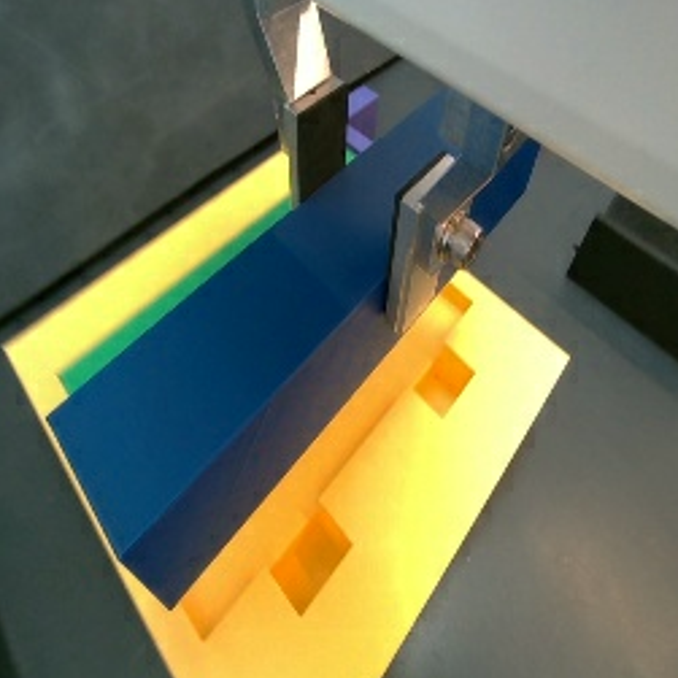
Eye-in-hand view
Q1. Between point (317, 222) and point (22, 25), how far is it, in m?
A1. 0.314

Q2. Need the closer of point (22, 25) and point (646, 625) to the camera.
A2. point (646, 625)

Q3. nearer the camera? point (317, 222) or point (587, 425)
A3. point (317, 222)

